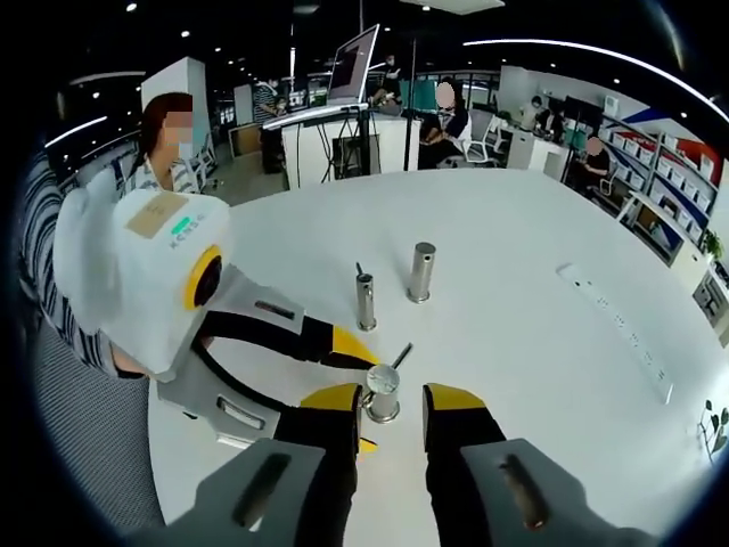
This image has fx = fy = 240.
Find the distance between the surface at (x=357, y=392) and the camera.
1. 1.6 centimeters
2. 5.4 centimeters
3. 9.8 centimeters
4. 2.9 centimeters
3.
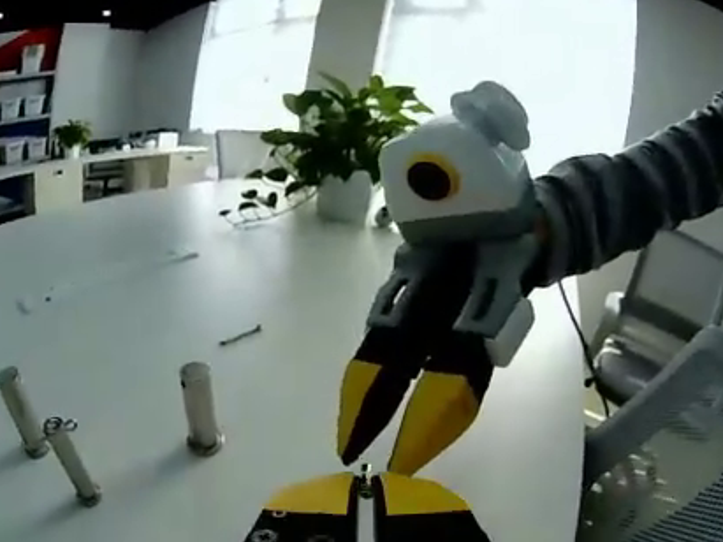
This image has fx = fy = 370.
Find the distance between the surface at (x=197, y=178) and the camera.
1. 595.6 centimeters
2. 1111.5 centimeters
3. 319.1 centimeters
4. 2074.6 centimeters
3.
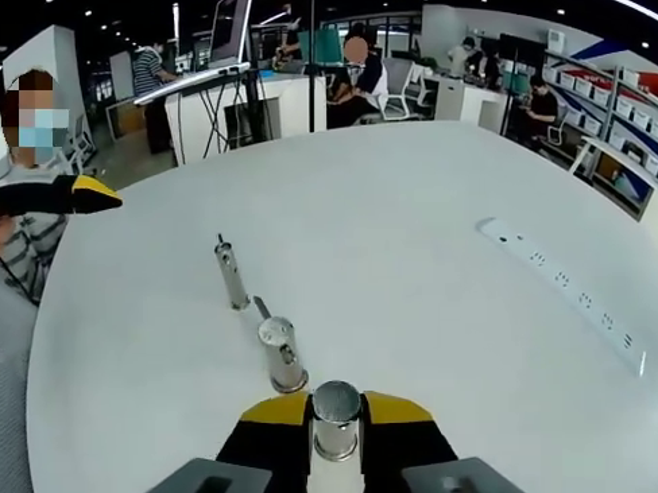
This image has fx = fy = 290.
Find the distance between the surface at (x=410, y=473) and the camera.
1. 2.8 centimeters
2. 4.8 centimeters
2.
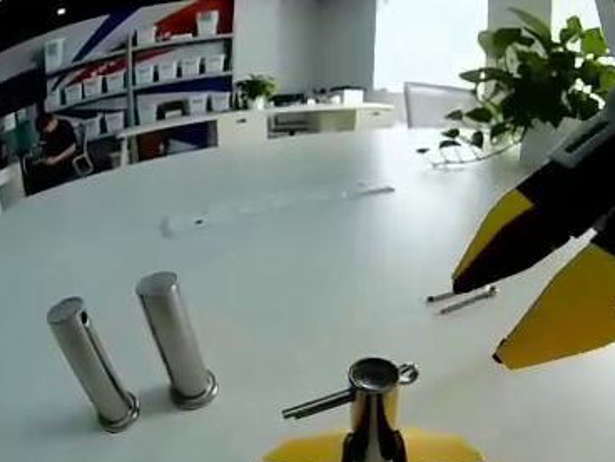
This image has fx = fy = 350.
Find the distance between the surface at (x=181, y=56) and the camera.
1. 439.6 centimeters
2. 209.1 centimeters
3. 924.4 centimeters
1.
